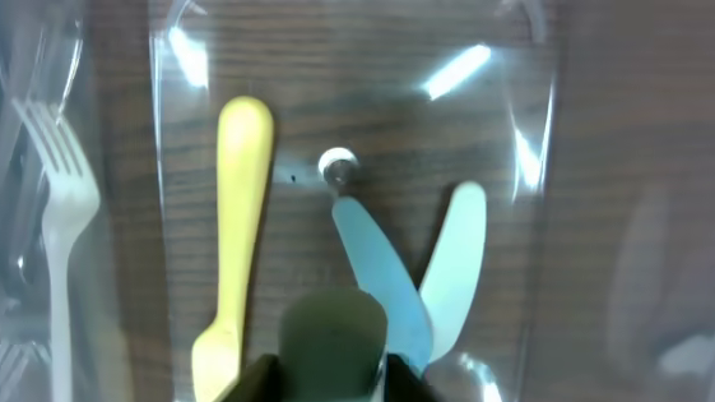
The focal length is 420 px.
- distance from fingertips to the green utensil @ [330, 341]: 16 mm
